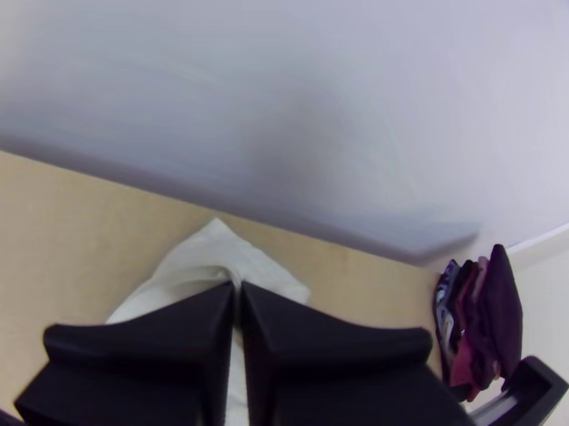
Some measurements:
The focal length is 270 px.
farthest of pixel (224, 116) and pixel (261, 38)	pixel (224, 116)
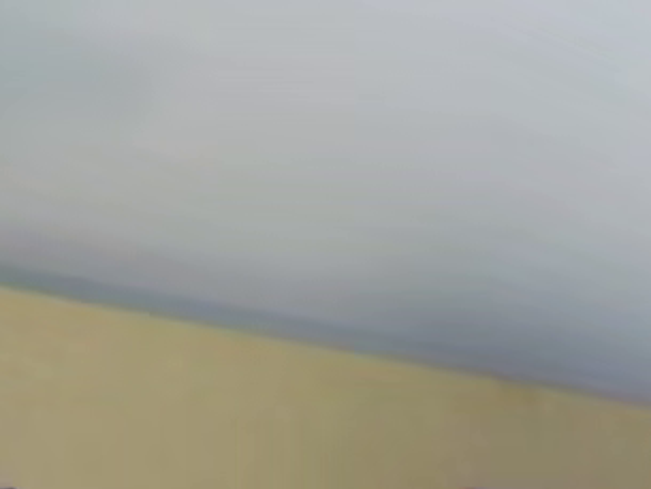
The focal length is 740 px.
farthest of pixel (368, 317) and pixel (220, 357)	pixel (368, 317)
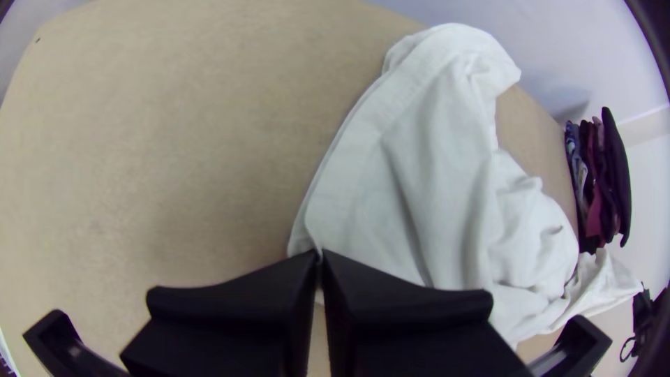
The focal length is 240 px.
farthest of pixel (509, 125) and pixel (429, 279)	pixel (509, 125)
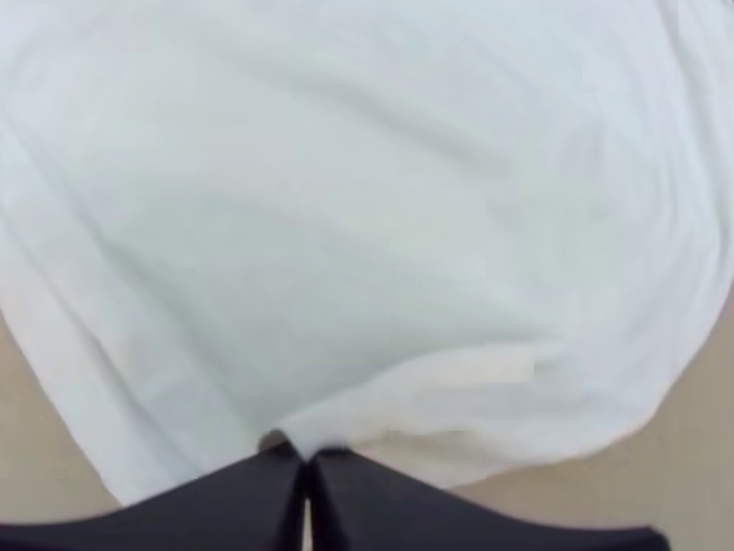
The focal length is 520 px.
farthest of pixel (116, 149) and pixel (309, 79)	pixel (309, 79)
